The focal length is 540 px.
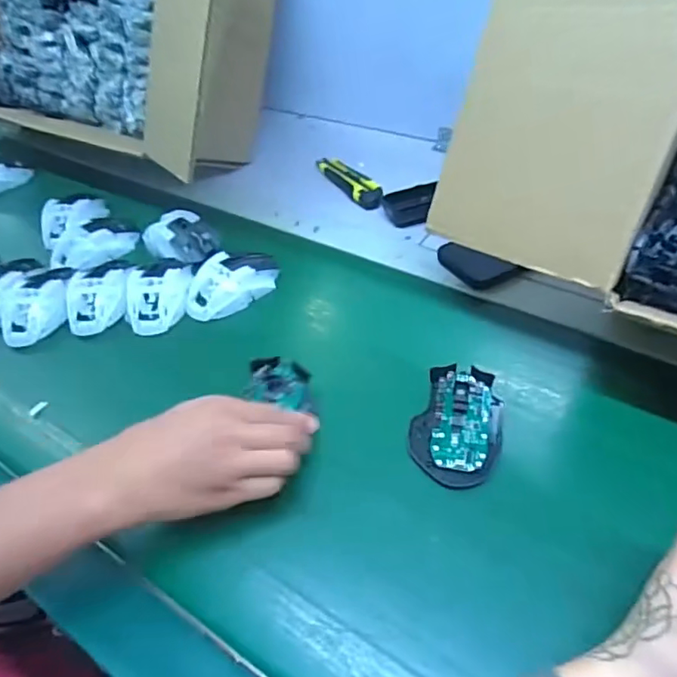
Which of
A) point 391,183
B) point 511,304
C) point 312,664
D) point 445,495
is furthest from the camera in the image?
point 391,183

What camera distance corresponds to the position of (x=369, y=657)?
346 mm

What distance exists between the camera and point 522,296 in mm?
556

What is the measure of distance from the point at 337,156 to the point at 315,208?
0.141 metres

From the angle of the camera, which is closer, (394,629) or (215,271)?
(394,629)

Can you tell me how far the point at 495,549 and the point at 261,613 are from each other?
17.2 centimetres

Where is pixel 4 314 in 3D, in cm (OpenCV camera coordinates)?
(-36.1, -2.6, 58.2)

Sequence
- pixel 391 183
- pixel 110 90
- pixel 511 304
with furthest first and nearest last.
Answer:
1. pixel 110 90
2. pixel 391 183
3. pixel 511 304

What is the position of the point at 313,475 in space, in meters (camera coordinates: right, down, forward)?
(-0.021, 0.117, 0.457)

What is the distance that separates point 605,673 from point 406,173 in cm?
61.2

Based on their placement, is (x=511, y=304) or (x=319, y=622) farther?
(x=511, y=304)

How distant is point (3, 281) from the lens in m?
0.601

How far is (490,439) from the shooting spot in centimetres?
44.5

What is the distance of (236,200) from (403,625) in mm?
563

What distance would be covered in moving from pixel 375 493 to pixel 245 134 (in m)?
0.569

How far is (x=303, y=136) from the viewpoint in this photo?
855mm

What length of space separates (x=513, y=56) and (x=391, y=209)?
26.8 cm

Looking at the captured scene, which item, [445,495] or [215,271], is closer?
[445,495]

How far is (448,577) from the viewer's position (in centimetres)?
37.9

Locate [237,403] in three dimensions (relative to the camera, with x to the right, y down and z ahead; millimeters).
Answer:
(-80, 51, 426)

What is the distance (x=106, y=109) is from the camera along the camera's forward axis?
2.683 ft

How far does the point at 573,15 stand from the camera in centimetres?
41.4

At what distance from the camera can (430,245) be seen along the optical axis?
25.07 inches
